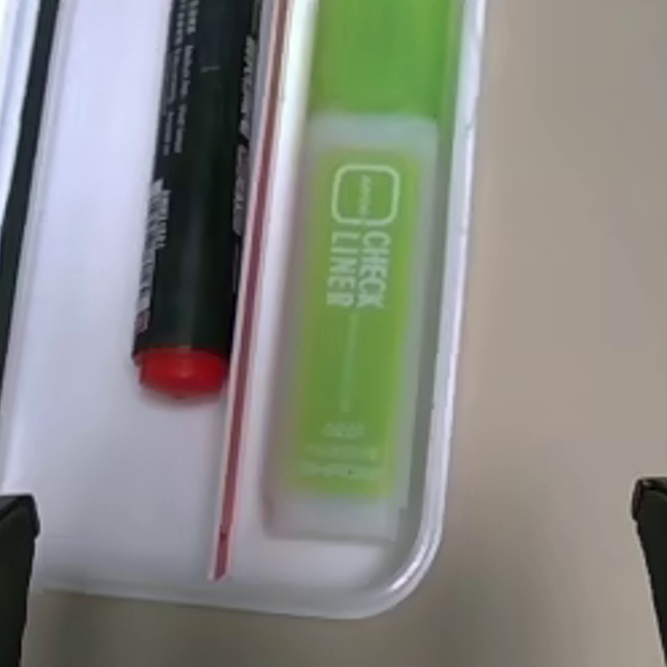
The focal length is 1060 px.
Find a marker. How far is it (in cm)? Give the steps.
Position in the image: (194, 239)
Opposite edges: (163, 113), (251, 121)
Span in the image = sqrt((251 - 163)**2 + (121 - 113)**2) = 88 px
Physical span ~ 1.6 cm
Depth = focal length * physical span / span in the image = 1060 * 1.6 / 88 = 19.3 cm
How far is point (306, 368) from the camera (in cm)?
18.9
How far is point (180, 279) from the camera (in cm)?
18.9
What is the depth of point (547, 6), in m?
0.209
